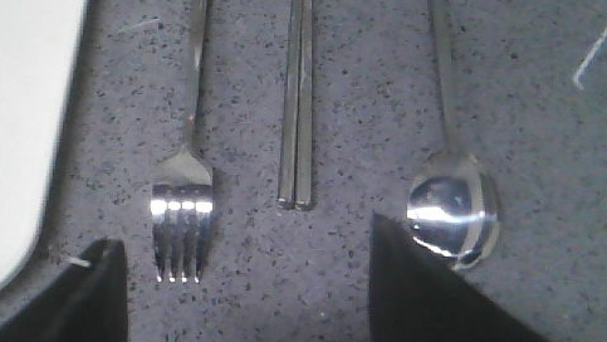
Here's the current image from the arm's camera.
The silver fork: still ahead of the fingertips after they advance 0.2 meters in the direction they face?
No
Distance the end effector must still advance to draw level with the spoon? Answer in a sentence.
The approach-axis offset between the TCP and the spoon is 0.128 meters.
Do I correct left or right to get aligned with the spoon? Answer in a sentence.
To center on the spoon, the arm must translate right.
